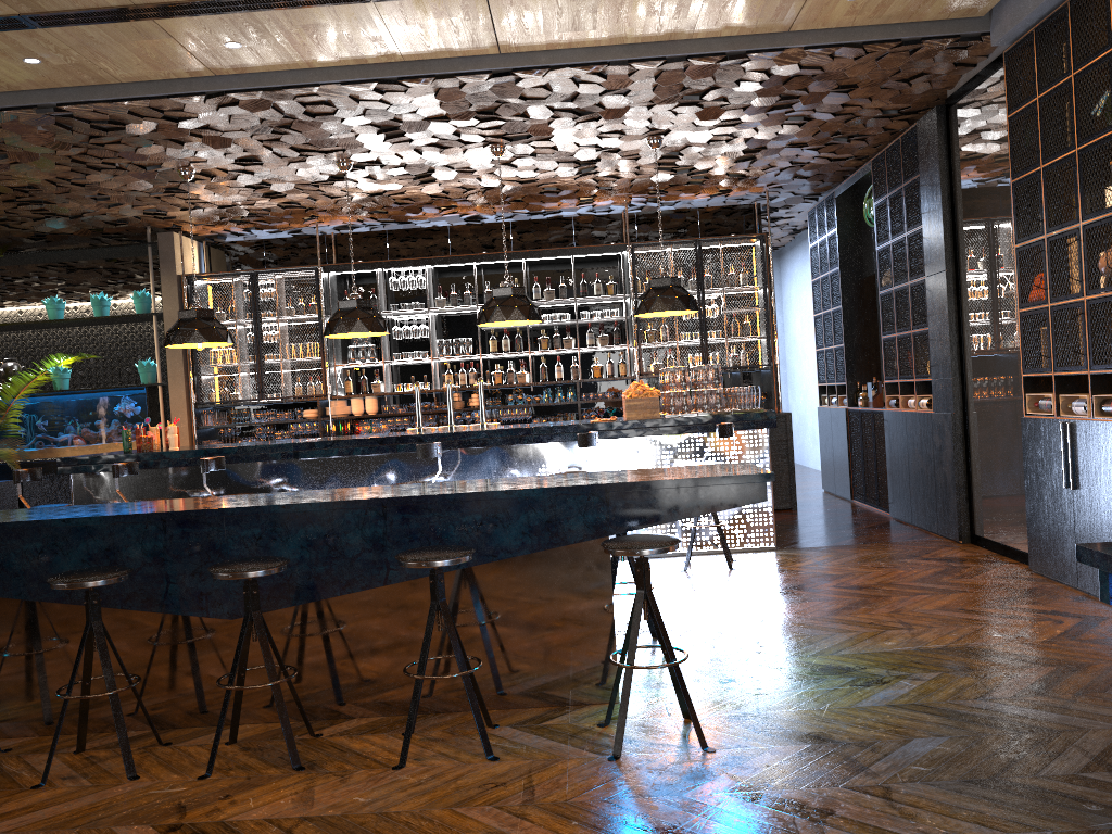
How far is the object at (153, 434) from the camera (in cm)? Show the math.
Endpoints: (149, 417), (150, 451)
Actual size ≈ 29.9 cm
Size in the image = sqrt((150 - 149)^2 + (451 - 417)^2) = 34 px
Focal length ≈ 960 px
Depth = focal length * actual size / size in the image = 960 * 29.9 / 34 = 844.2 cm
